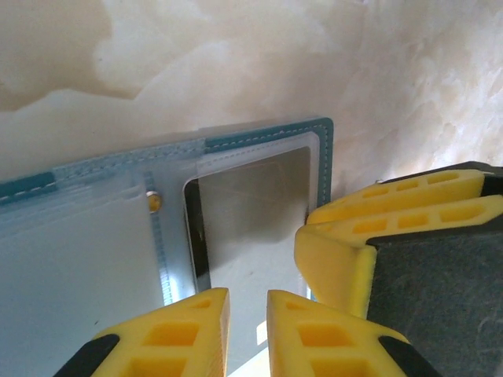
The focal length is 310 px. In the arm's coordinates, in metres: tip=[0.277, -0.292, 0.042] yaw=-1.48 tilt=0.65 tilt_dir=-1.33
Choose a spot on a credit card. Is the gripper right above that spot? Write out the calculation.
Credit card: at (251, 204)
Going straight down, the gripper lands at: (207, 265)
Offset right in the image ~ 0.020 m
Offset up in the image ~ 0.019 m
Image right, in the arm's axes = (cos(yaw), sin(yaw)) = (cos(-1.48), sin(-1.48)) = (0.091, -0.996)
Image up, in the arm's axes = (-sin(yaw), cos(yaw)) = (0.996, 0.091)
Move = offset right * image right + offset up * image up = 0.020 * (0.091, -0.996) + 0.019 * (0.996, 0.091) = (0.021, -0.018) m
Target = tip + move = (0.277, -0.292) + (0.021, -0.018) = (0.298, -0.310) m
Distance to move = sqrt(0.021**2 + (-0.018)**2) = 0.028 m
Lined up (within 0.02 m)? 0.028 >= 0.02, so no
